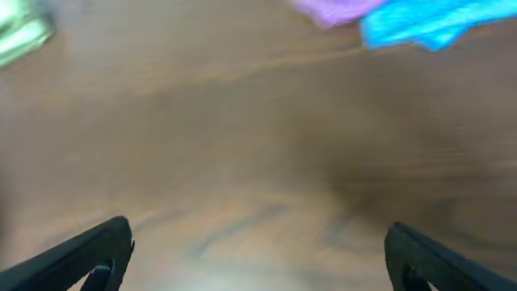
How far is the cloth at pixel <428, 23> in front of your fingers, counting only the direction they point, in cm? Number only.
26.1
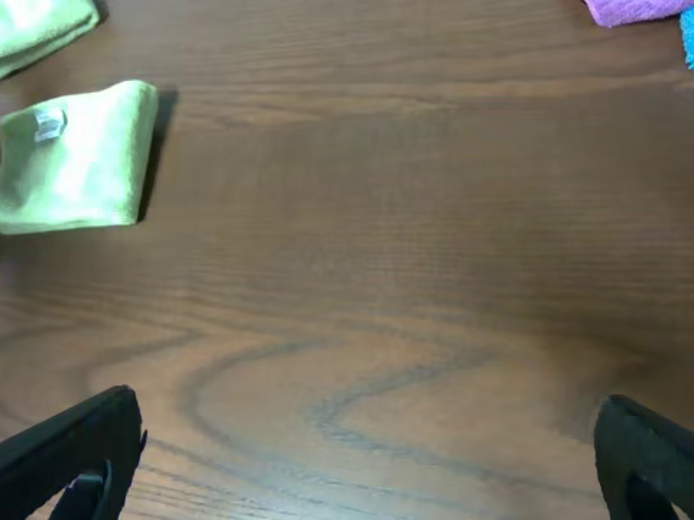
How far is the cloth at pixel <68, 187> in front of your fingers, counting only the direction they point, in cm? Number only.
28.6
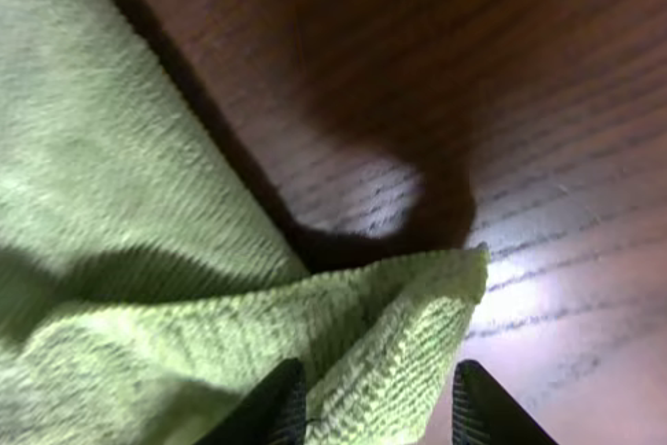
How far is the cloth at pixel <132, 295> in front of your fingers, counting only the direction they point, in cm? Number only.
2.6
